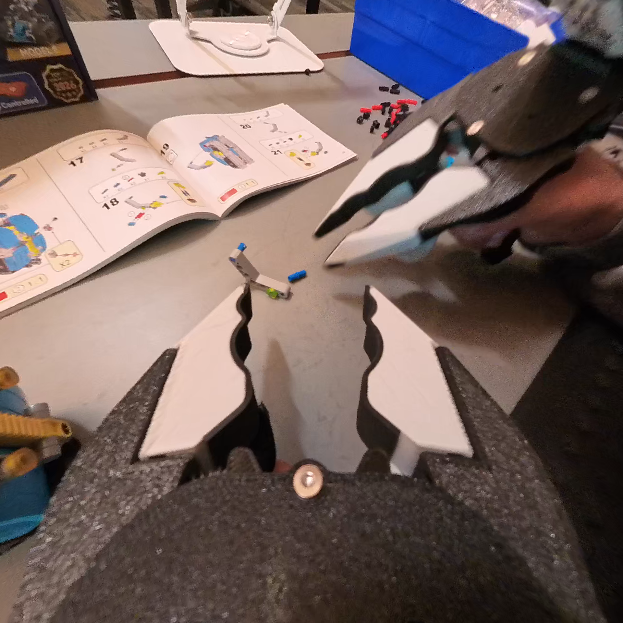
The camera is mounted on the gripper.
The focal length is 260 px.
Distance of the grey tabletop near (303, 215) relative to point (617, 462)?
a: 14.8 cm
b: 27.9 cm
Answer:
b
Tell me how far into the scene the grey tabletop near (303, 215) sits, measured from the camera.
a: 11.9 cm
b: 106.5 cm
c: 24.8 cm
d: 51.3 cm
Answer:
c
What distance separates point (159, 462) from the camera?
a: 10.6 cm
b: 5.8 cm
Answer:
b
